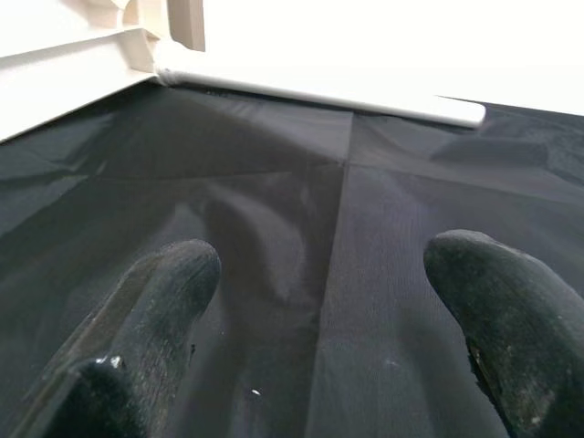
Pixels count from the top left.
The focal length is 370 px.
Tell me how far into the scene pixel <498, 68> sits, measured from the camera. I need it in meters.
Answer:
Roughly 0.422 meters from the viewpoint.
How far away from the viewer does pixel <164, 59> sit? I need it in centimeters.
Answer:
Its depth is about 37.2 centimeters.
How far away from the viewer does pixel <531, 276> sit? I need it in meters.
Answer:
Its depth is about 0.069 meters.
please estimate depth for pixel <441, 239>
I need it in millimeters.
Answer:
That's 96 millimeters.
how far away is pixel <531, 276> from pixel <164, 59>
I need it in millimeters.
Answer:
Estimated: 386 millimeters.
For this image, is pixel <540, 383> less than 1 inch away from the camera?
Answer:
No
